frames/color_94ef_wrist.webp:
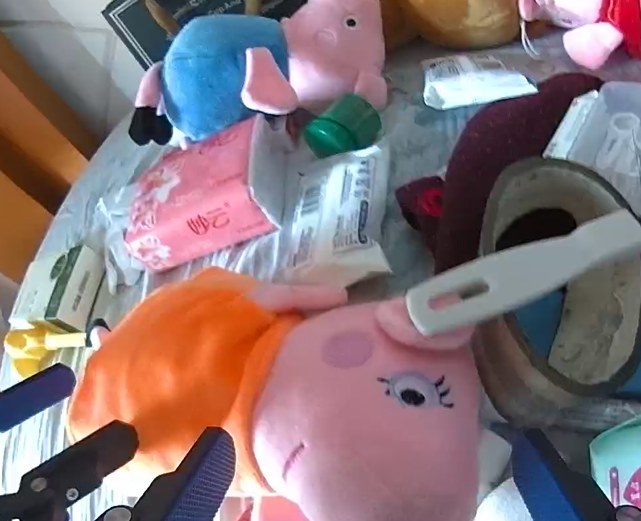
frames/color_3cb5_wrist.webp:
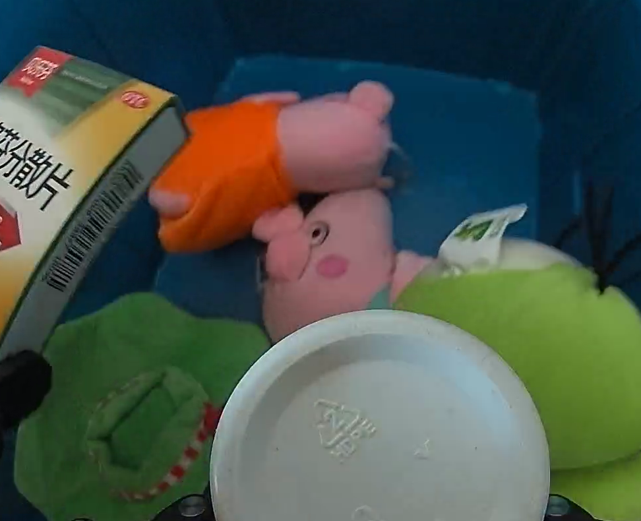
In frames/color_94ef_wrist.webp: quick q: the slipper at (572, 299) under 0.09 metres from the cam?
No
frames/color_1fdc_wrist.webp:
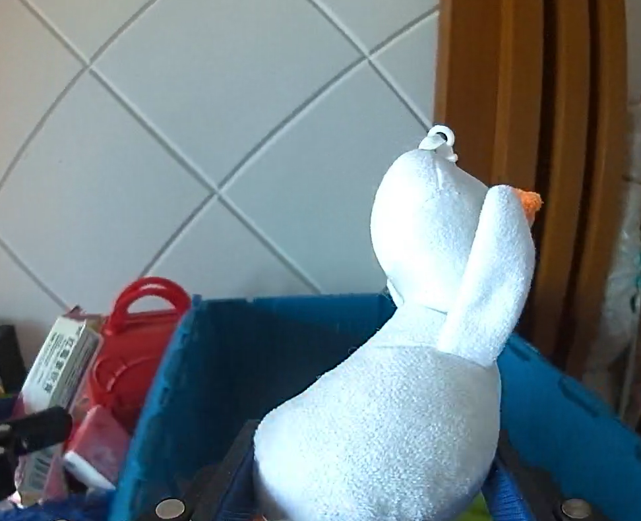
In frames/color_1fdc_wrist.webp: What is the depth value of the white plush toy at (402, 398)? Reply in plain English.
Its depth is about 0.092 metres.
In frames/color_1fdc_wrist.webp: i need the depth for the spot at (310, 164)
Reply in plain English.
Somewhere near 0.818 metres.
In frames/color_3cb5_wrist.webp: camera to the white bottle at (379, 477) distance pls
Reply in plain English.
Roughly 0.068 metres from the viewpoint.
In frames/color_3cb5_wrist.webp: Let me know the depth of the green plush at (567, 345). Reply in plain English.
Depth: 0.094 metres.
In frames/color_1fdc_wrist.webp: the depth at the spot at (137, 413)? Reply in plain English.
About 0.612 metres.
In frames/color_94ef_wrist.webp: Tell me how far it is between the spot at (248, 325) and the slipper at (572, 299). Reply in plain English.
Looks like 0.139 metres.
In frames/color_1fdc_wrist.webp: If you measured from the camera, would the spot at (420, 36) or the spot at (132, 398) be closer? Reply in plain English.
It looks like the spot at (132, 398) is nearer.
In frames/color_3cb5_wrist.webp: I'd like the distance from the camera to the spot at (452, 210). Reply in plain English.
It's about 0.315 metres away.
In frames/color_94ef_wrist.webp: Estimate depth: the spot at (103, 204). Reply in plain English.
The depth is 0.369 metres.
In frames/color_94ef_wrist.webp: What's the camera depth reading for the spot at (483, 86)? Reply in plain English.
Its depth is about 0.231 metres.
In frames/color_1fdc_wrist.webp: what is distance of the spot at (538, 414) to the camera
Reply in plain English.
0.359 metres from the camera.
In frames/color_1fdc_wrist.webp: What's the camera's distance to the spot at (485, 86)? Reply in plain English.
The spot at (485, 86) sits about 0.714 metres away.
